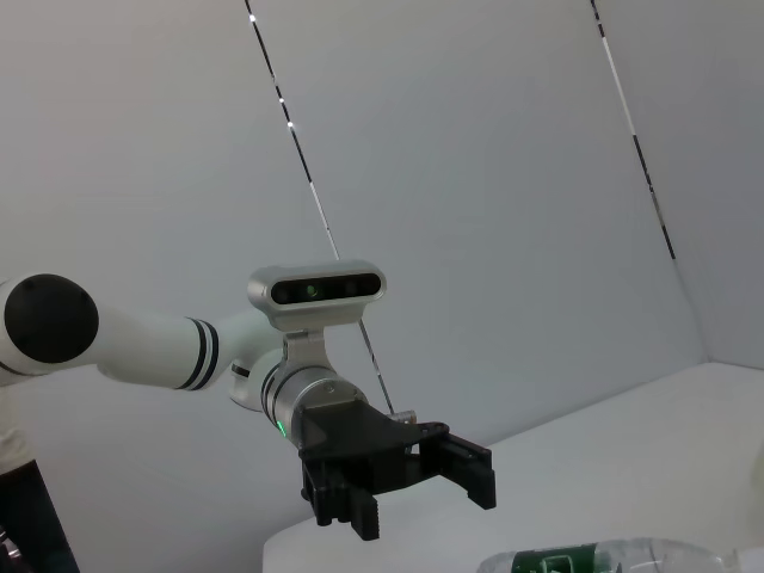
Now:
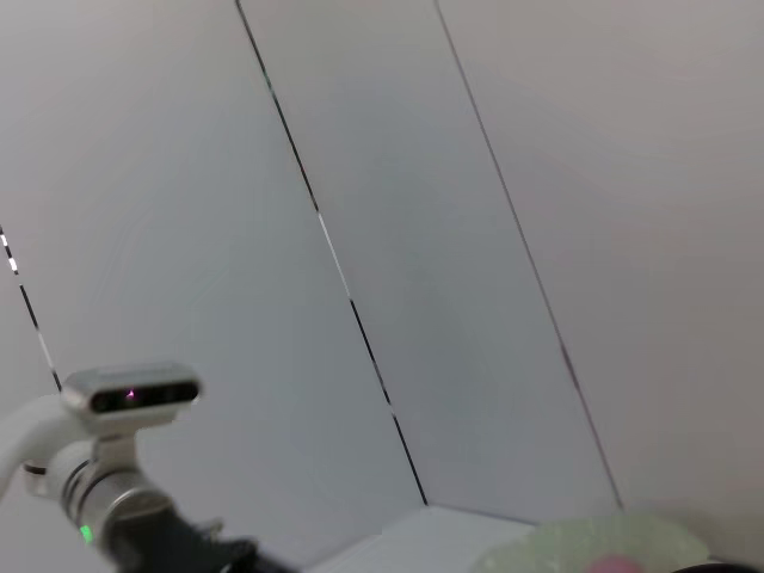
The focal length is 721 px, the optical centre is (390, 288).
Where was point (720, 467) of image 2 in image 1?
out of view
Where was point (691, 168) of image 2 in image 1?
out of view
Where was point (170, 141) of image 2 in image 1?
out of view
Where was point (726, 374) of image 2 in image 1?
out of view
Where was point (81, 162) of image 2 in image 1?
out of view
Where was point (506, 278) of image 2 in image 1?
out of view
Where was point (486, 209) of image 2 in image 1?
out of view
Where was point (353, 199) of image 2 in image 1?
out of view
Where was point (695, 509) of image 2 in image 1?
out of view
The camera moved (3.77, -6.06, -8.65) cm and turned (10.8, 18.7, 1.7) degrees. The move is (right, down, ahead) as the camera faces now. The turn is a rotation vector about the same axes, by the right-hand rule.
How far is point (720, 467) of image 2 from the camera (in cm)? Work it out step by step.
In image 1: out of view, so can't triangulate
Depth by eye ≈ 60.6 cm
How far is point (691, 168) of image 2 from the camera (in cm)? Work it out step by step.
In image 1: out of view, so can't triangulate
Depth by eye ≈ 54.8 cm
